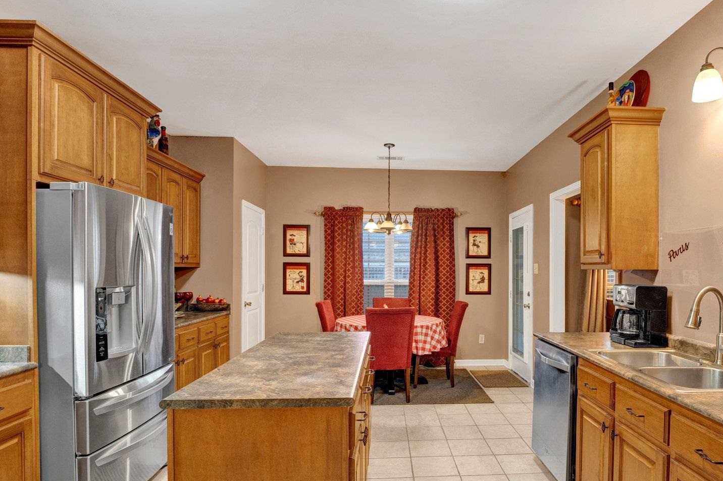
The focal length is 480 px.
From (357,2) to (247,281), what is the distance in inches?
139

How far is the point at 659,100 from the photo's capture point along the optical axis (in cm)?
258

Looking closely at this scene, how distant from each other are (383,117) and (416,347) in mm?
2229

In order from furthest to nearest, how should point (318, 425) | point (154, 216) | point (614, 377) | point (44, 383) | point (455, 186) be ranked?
point (455, 186), point (154, 216), point (44, 383), point (614, 377), point (318, 425)

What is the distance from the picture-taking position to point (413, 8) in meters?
2.40

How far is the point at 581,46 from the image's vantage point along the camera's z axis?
2671 mm

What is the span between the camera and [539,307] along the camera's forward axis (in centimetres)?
475

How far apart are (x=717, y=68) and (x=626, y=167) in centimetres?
64

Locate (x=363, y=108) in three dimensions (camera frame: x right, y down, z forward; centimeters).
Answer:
(4, -106, 392)

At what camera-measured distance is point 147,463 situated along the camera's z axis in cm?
283

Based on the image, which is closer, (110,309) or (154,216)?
(110,309)

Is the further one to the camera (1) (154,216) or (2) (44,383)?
(1) (154,216)

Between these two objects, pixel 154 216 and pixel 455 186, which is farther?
pixel 455 186

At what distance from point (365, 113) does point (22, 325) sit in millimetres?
2733

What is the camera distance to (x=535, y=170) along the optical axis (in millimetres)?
4882

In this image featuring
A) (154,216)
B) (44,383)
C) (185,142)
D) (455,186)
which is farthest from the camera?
(455,186)

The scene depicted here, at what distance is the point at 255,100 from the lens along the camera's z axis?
3872 millimetres

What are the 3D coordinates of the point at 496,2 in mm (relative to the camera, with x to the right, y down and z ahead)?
(657, -1141, 2283)

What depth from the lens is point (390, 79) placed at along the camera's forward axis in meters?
3.30

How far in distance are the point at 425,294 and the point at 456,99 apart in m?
3.01

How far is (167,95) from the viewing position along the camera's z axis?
384cm

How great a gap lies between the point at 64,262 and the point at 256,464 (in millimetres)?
1372

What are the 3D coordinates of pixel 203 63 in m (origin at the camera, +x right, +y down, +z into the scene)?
(-0.97, -1.11, 3.23)
